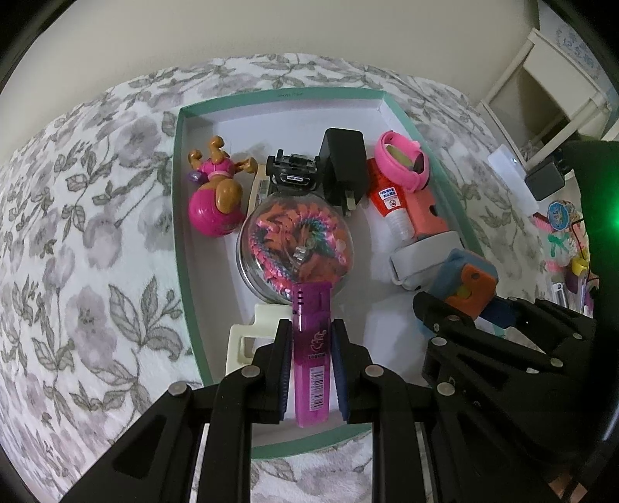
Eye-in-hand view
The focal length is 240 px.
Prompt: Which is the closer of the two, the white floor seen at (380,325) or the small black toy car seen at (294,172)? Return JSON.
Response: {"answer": "small black toy car"}

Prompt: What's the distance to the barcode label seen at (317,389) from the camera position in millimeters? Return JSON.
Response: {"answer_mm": 110}

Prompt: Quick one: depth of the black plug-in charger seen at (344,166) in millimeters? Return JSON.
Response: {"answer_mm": 156}

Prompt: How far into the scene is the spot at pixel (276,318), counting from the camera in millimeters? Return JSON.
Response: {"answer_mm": 133}

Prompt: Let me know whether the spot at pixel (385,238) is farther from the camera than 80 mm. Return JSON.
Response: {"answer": true}

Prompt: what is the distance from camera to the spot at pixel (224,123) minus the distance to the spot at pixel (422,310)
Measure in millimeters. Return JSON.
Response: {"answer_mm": 60}

